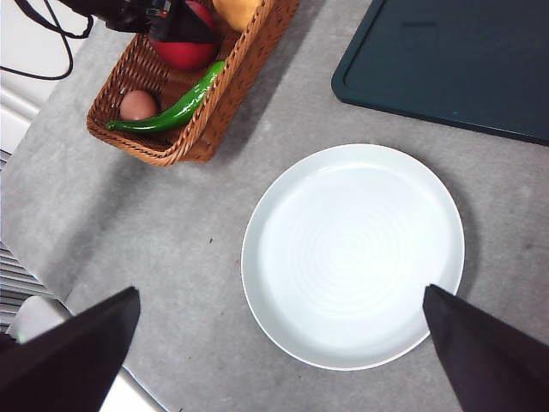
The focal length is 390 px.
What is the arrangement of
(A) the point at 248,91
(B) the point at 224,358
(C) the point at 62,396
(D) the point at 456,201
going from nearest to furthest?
(C) the point at 62,396
(D) the point at 456,201
(B) the point at 224,358
(A) the point at 248,91

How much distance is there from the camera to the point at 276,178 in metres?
0.390

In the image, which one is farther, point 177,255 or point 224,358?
point 177,255

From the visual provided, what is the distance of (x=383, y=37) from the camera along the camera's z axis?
1.266ft

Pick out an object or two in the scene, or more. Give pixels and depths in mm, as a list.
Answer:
- green chili pepper (171,112): 448 mm
- white plate (352,253): 320 mm

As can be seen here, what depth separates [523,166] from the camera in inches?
11.30

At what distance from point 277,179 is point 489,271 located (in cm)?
18.9

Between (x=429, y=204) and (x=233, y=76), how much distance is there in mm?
235

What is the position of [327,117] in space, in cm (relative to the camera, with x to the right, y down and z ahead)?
(4.6, -8.8, 38.8)

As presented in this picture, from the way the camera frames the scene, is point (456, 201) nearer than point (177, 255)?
Yes

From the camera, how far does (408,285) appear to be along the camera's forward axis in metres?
0.289

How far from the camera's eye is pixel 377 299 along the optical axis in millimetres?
296

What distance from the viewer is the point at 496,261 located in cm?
27.3

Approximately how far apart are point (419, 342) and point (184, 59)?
40.4 cm

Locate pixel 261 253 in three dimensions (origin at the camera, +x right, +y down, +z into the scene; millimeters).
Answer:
(-19, 45, 357)

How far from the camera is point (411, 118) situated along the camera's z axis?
13.53 inches

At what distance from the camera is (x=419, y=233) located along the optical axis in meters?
0.298

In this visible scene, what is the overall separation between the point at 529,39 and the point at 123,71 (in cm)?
44.0
